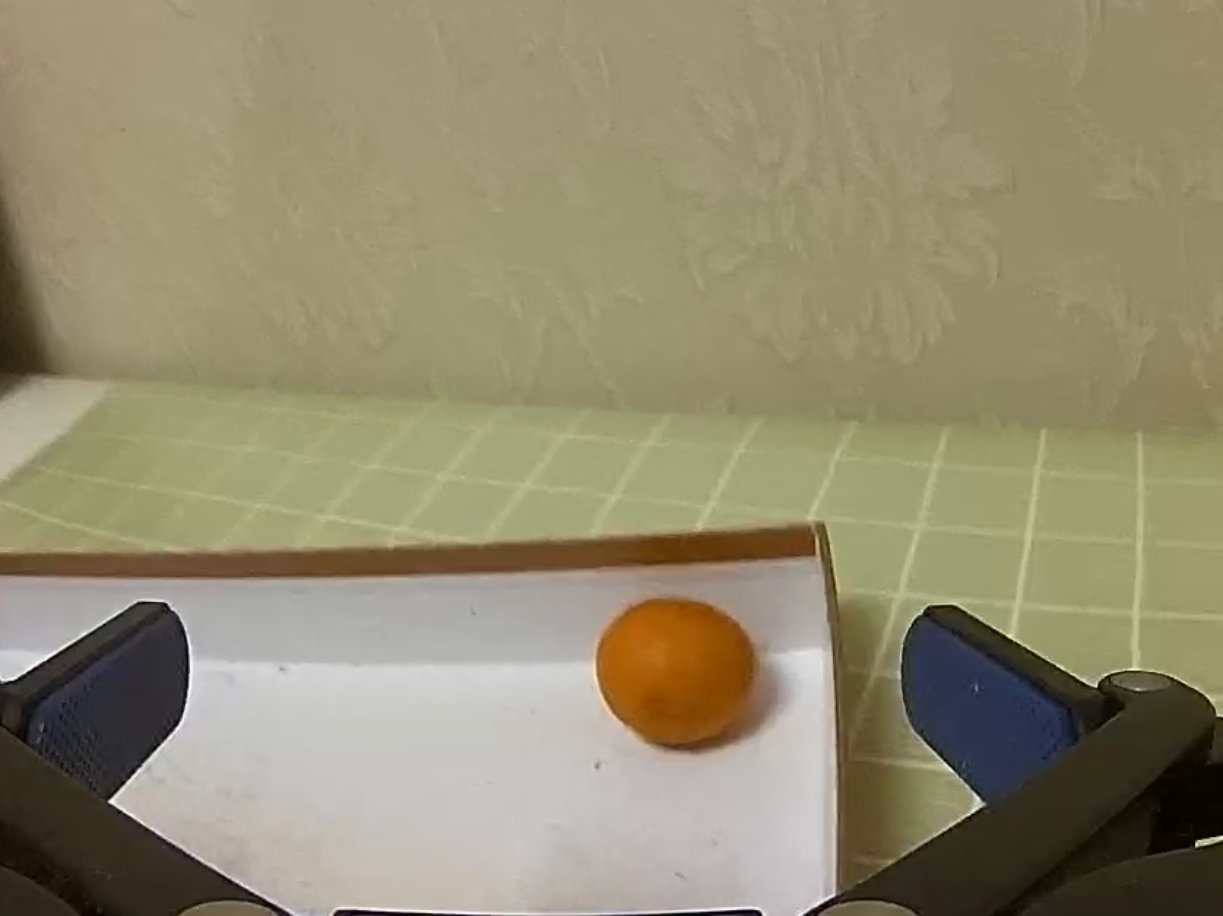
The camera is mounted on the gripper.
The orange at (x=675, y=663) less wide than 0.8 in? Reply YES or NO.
NO.
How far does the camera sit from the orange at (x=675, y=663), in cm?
27.1
